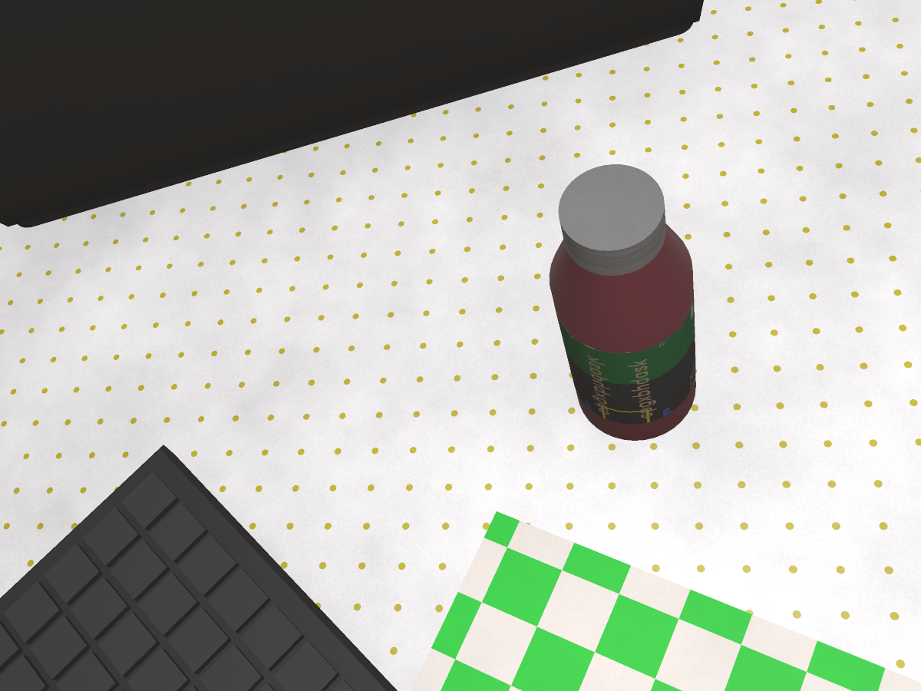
What is the distance between the bottle at (625, 303) and pixel (231, 645), measured point to point in cm?
=> 18.3 cm
Estimate the distance from the camera to the bottle at (625, 303). In cm, please.
=> Roughly 31.3 cm from the viewpoint.
Taking depth into account, what's the distance between pixel (29, 678) and pixel (675, 405) in cm?
=> About 24.9 cm, straight-line.
